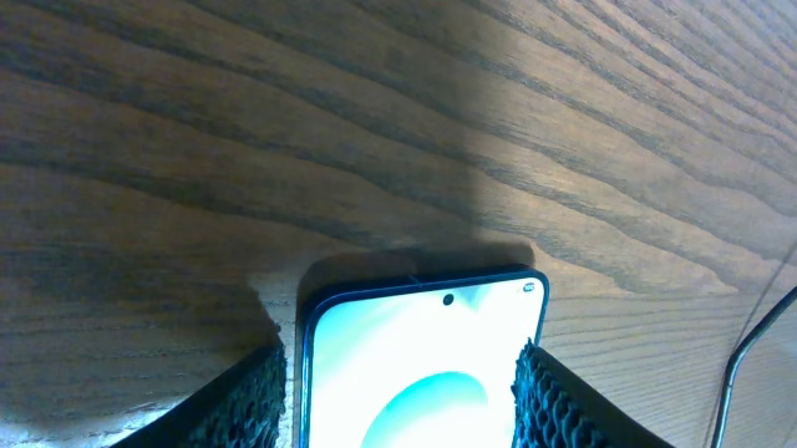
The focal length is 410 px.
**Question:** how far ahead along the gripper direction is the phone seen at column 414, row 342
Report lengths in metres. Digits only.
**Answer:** 0.01

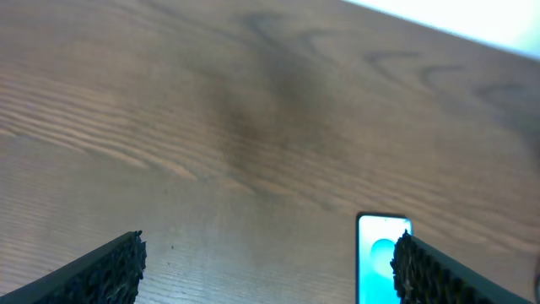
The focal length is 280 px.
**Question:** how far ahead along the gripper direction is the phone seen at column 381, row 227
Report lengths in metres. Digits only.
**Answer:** 0.21

